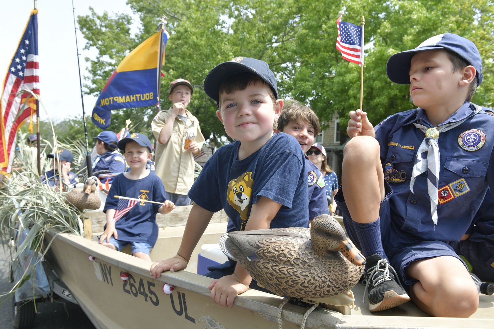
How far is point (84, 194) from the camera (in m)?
2.756
